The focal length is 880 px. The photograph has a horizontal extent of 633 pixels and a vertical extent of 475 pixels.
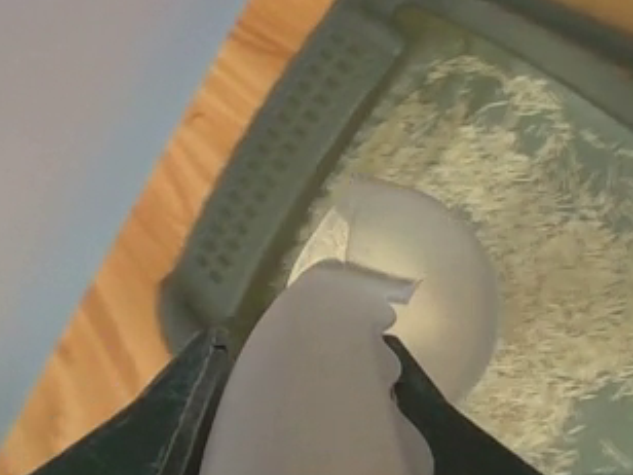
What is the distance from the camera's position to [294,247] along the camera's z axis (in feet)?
1.582

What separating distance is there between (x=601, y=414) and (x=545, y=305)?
0.057 meters

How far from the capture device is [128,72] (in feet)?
2.350

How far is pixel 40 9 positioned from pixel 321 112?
308 mm

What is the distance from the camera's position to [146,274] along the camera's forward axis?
669 millimetres

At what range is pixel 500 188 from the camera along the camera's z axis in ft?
1.453

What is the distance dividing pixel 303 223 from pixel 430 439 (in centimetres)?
37.8

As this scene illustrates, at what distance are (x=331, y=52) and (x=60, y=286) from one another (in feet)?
1.406

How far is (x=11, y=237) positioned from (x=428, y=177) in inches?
16.21

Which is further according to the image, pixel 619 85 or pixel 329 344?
pixel 619 85

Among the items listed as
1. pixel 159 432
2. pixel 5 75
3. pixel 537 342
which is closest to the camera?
pixel 159 432

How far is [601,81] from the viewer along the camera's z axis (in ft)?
1.157

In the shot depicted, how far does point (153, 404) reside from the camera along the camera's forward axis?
0.357ft

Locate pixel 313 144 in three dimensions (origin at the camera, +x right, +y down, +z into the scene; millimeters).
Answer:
(-2, -48, 457)

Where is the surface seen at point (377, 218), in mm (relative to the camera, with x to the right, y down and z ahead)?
(13, -4, 195)

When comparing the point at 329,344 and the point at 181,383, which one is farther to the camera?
the point at 329,344

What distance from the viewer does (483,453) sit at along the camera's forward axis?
93 mm

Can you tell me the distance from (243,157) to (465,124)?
0.400 ft

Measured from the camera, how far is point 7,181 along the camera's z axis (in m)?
0.712

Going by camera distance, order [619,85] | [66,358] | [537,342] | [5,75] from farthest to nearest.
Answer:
[66,358] → [5,75] → [537,342] → [619,85]

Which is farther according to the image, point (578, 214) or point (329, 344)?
point (578, 214)

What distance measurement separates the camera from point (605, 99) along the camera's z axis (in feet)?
1.164

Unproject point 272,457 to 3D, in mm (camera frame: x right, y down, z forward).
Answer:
(-5, 24, 95)
